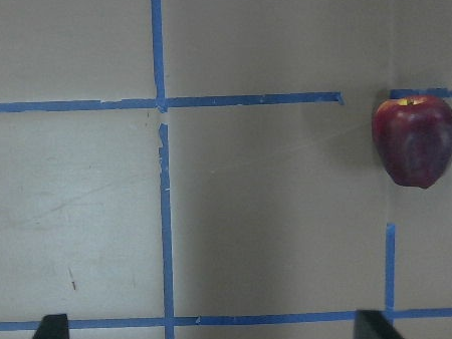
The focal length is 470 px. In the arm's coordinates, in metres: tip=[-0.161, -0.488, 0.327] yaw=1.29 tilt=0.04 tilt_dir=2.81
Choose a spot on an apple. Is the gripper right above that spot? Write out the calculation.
Apple: at (416, 130)
Where the gripper would land: (186, 187)
Offset right in the image ≈ 0.207 m
Offset up in the image ≈ 0.058 m
Image right, in the arm's axes = (cos(yaw), sin(yaw)) = (cos(1.29), sin(1.29)) = (0.277, 0.961)
Image up, in the arm's axes = (-sin(yaw), cos(yaw)) = (-0.961, 0.277)
Move = offset right * image right + offset up * image up = 0.207 * (0.277, 0.961) + 0.058 * (-0.961, 0.277) = (0.002, 0.215) m
New position = tip + move = (-0.161, -0.488) + (0.002, 0.215) = (-0.159, -0.273) m
Distance to move = sqrt(0.002^2 + 0.215^2) = 0.215 m
Lined up (within 0.02 m)? 0.215 >= 0.02, so no
